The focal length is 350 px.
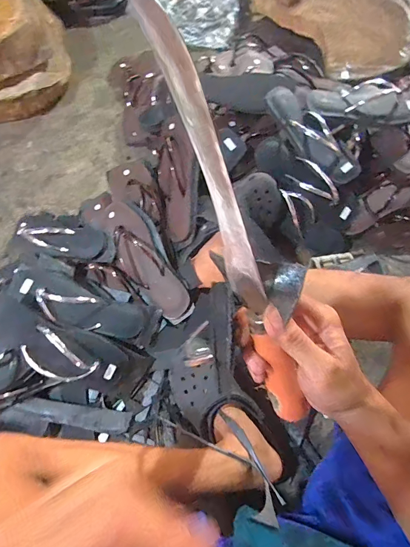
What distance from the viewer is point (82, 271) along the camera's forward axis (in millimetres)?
672

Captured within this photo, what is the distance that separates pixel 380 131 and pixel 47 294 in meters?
0.707

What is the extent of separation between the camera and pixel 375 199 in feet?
2.332

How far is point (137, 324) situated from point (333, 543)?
42.1 cm

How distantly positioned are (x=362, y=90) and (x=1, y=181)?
824 mm

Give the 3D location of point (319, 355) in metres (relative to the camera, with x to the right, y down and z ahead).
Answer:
(0.085, 0.060, 0.255)

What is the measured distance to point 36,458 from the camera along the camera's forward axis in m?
0.322

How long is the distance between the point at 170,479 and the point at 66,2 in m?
1.278

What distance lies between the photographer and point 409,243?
71.9cm

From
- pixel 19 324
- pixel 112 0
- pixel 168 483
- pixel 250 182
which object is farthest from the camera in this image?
pixel 112 0

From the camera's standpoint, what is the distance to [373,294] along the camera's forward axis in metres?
0.462

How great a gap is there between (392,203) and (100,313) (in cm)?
61.6

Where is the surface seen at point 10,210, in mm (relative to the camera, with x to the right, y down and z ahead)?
(-443, -143, 790)

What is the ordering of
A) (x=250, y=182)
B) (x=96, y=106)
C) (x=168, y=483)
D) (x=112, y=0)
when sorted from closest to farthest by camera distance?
(x=168, y=483) < (x=250, y=182) < (x=96, y=106) < (x=112, y=0)

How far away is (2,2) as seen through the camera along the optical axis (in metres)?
0.795

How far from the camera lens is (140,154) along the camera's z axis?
774mm

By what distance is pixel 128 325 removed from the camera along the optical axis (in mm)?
630

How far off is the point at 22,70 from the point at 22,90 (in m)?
0.071

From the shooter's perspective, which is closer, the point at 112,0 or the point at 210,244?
the point at 210,244

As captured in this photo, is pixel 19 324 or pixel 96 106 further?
pixel 96 106

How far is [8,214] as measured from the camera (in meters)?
0.787

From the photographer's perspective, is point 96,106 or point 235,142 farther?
point 96,106

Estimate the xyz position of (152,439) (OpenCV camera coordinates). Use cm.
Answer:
(-9.0, 28.4, 59.2)
